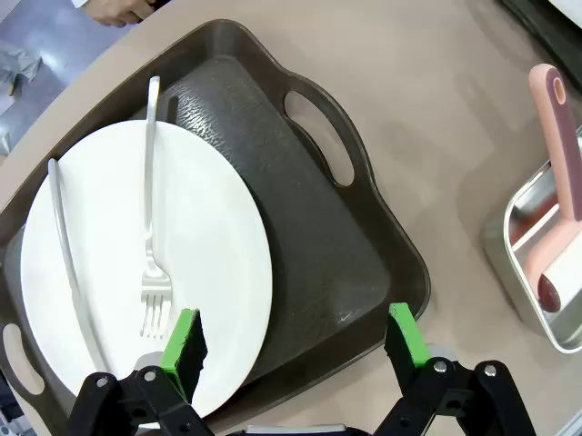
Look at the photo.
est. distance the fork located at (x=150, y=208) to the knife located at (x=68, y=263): 96 mm
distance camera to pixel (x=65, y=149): 254 mm
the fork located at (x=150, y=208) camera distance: 239 mm
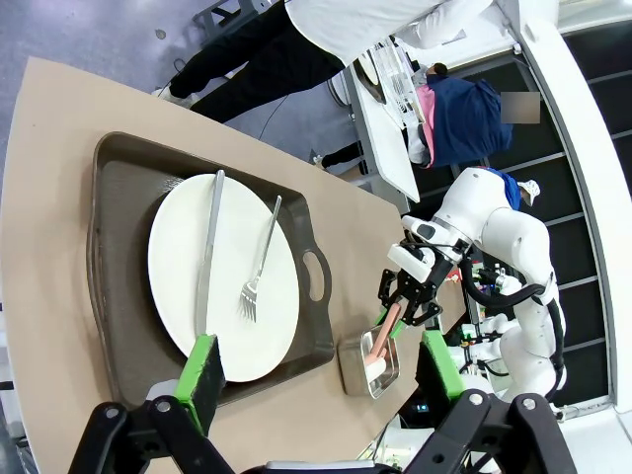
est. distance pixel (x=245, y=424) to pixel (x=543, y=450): 399 mm
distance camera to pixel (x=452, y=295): 2438 mm
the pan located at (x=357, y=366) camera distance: 600 mm
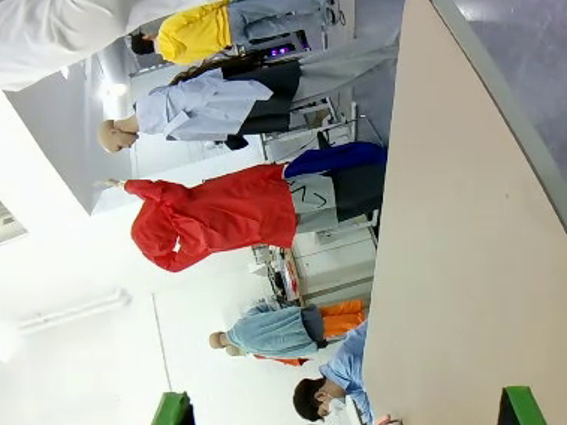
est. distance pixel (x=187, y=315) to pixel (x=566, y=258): 5308 mm
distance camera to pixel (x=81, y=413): 4610 mm
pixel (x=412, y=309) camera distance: 630 mm
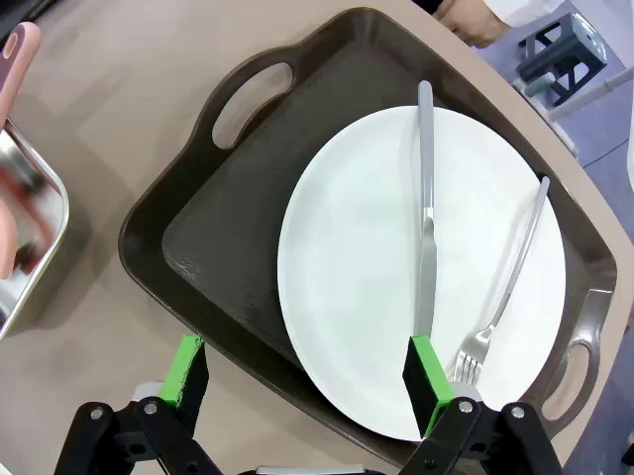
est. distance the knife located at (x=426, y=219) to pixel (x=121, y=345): 238 mm
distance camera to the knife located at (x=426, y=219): 259 mm
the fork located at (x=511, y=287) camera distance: 265 mm
